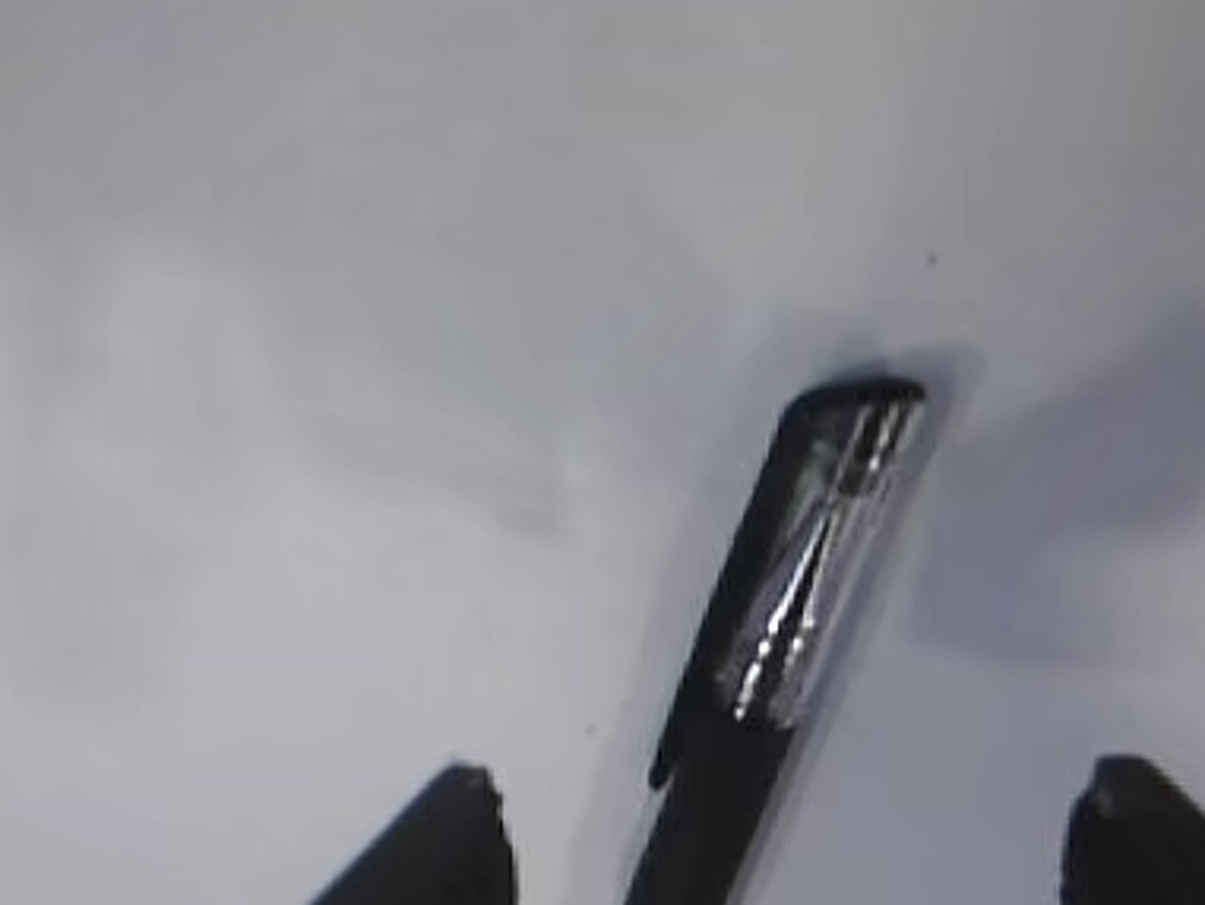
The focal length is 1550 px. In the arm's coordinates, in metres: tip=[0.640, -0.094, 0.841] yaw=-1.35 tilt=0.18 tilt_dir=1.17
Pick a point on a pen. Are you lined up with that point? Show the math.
Pen: pixel (827, 492)
Where the gripper would land: (827, 610)
Gap right in the image ~ 0.000 m
Gap up in the image ~ 0.012 m
Image right, in the arm's axes = (cos(yaw), sin(yaw)) = (cos(-1.35), sin(-1.35)) = (0.219, -0.976)
Image up, in the arm's axes = (-sin(yaw), cos(yaw)) = (0.976, 0.219)
Move = gap right * image right + gap up * image up = 0.000 * (0.219, -0.976) + 0.012 * (0.976, 0.219) = (0.012, 0.003) m
New position = tip + move = (0.640, -0.094) + (0.012, 0.003) = (0.652, -0.091) m
Distance to move = sqrt(0.012**2 + 0.003**2) = 0.012 m
Lined up (within 0.02 m)? 0.012 < 0.02, so yes
